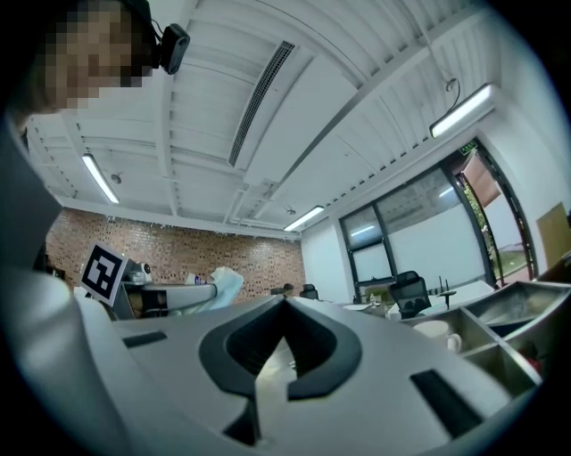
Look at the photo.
Is the surface at (170, 221) at less than 2 meters from the camera?
A. No
B. Yes
Answer: A
Is the surface at (219, 264) at less than 1 meter from the camera?
A. Yes
B. No
Answer: B
Is the surface at (223, 177) at less than 5 meters from the camera?
A. Yes
B. No
Answer: A
Is the surface at (398, 289) at less than 2.5 meters from the camera?
A. No
B. Yes
Answer: B
Is the surface at (310, 213) at less than 5 meters from the camera?
A. Yes
B. No
Answer: A
Is the surface at (280, 278) at less than 6 meters from the camera?
A. No
B. Yes
Answer: B
Depth of the surface at (171, 258) from the viewer?
A. 7.36 meters
B. 2.55 meters
C. 4.33 meters
D. 1.50 meters
Answer: B
What is the true 3D distance from the surface at (171, 258) to the surface at (280, 278)?
A. 1.41 meters
B. 10.90 meters
C. 5.52 meters
D. 2.79 meters
Answer: D
